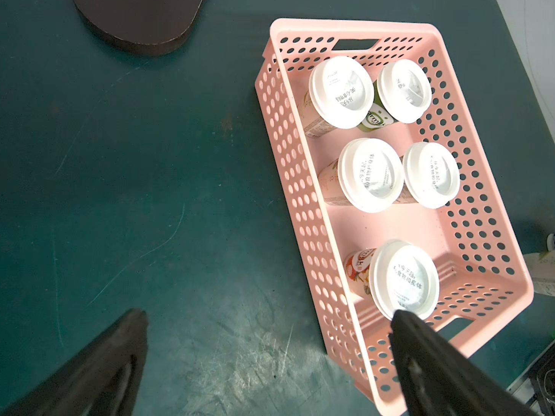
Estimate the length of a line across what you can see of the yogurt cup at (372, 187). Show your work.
True size ~ 6.7 cm
Edge pixels: (339, 156), (390, 205)
Size in pixels = sqrt((390 - 339)**2 + (205 - 156)**2) = 71 px
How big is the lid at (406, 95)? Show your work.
True size ~ 6.6 cm
Edge pixels: (393, 63), (416, 119)
Size in pixels = sqrt((416 - 393)**2 + (119 - 63)**2) = 61 px
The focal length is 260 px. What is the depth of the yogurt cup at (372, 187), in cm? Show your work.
Depth = focal length * true size / size in pixels = 260 * 6.7 / 71 = 24.5 cm
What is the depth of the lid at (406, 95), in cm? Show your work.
Depth = focal length * true size / size in pixels = 260 * 6.6 / 61 = 28.1 cm
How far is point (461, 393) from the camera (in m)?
0.064
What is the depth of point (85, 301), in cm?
21.3
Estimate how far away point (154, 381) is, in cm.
21.9
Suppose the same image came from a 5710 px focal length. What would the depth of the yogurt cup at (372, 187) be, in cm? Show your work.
Depth = focal length * true size / size in pixels = 5710 * 6.7 / 71 = 538.8 cm
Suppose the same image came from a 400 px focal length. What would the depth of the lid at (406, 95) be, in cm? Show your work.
Depth = focal length * true size / size in pixels = 400 * 6.6 / 61 = 43.3 cm
